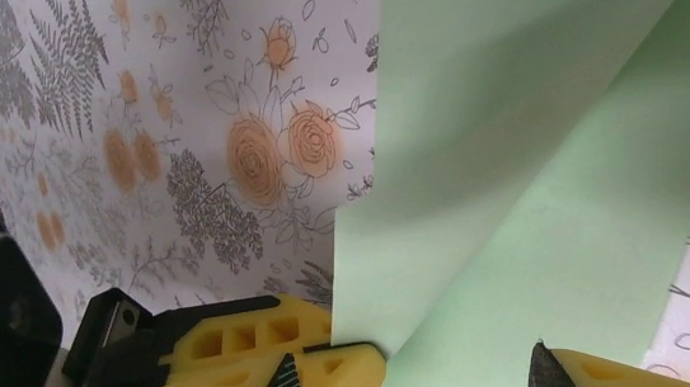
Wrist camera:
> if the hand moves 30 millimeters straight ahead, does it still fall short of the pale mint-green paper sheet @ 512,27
yes
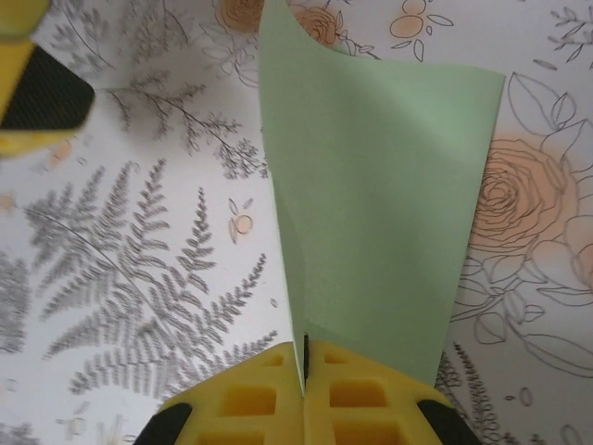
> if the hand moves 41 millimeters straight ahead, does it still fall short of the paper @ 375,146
yes
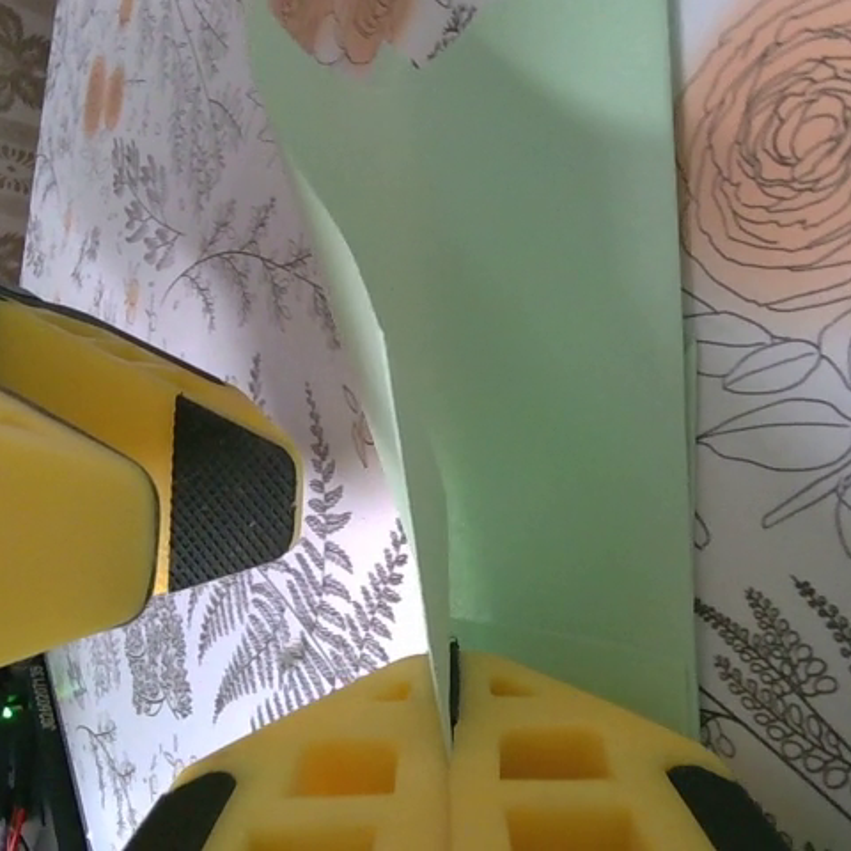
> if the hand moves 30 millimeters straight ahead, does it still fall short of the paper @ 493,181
yes
